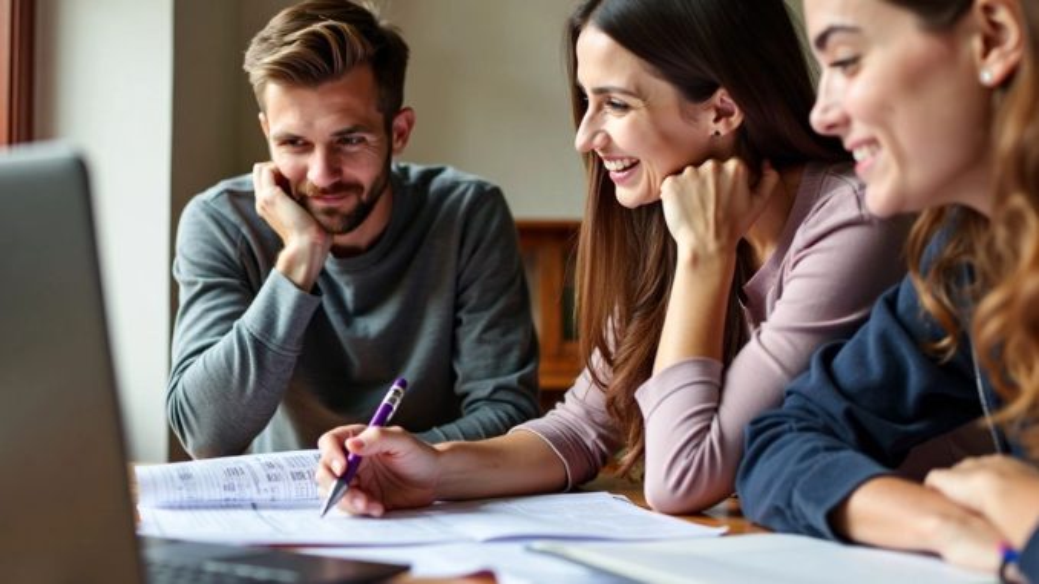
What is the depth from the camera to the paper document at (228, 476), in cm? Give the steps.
Edge pixels: (134, 479), (315, 477)
Actual size across the line of sight ≈ 15.3 cm
Size in the image = √((315 - 134)² + (479 - 477)²) = 181 px
Focal length ≈ 2200 px
Distance = focal length · actual size / size in the image = 2200 · 15.3 / 181 = 186.0 cm
